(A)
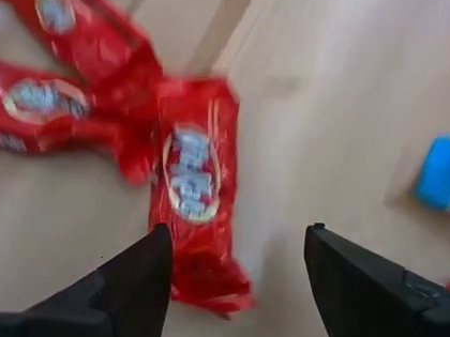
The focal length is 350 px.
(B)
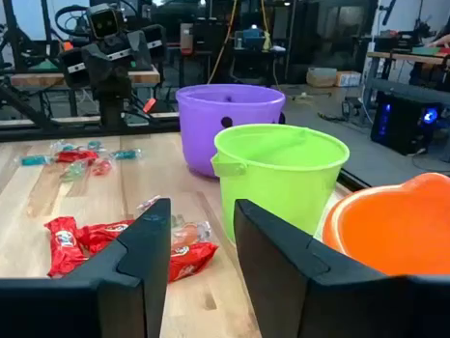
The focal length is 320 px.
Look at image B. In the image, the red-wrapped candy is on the left.
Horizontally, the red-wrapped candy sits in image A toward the left.
